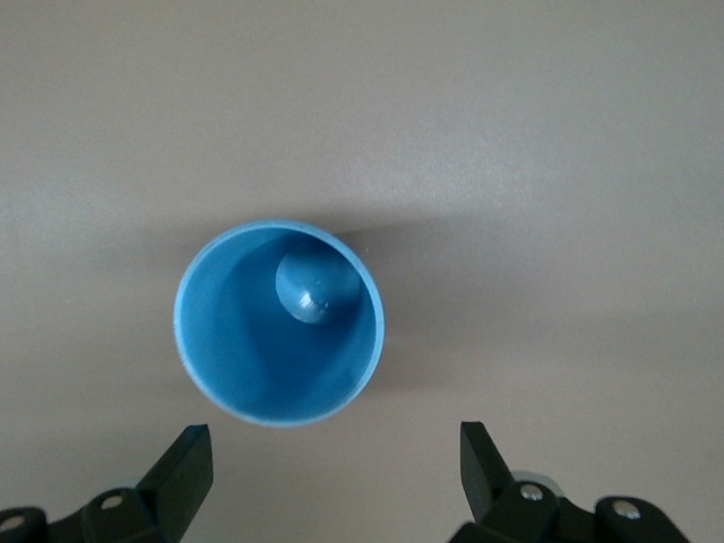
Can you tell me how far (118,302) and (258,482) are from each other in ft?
0.504

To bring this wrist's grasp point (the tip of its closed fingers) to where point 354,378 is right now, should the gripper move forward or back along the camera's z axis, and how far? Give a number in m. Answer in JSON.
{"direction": "forward", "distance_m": 0.022}

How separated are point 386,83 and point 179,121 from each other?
128 millimetres

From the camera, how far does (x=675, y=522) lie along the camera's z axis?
0.950 ft

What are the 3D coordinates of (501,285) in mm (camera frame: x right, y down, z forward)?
(85, 8, 272)

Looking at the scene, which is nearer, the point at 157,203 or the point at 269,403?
the point at 269,403

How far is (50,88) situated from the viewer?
10.50 inches

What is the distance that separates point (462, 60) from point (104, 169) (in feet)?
0.749

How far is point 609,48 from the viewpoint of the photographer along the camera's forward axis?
0.248m

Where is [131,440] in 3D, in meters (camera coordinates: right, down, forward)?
(-0.161, 0.115, 0.299)

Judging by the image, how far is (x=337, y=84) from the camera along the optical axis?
0.847ft

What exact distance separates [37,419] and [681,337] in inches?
16.92

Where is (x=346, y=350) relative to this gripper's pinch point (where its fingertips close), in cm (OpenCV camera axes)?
(0.1, -2.0, 6.5)

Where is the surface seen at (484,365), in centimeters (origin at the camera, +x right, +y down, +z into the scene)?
(7.7, 5.9, 28.0)

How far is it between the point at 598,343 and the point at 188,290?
0.795 ft

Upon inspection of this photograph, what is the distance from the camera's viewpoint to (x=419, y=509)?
29.7cm

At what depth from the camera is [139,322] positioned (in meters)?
0.287

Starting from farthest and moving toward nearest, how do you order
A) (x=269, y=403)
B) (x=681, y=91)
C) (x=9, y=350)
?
(x=9, y=350) > (x=681, y=91) > (x=269, y=403)

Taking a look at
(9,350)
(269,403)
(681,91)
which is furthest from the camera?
(9,350)

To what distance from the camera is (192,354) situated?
18.7 centimetres

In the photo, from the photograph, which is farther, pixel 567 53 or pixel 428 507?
pixel 428 507

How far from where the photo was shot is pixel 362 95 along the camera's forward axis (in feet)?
0.848

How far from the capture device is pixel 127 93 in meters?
0.265

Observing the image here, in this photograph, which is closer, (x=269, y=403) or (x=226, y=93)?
(x=269, y=403)

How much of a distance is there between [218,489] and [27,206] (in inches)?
8.90

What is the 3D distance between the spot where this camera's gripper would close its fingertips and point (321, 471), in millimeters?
153

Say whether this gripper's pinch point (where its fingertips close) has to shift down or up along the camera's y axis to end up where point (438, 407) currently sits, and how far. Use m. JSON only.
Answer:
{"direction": "down", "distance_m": 0.028}
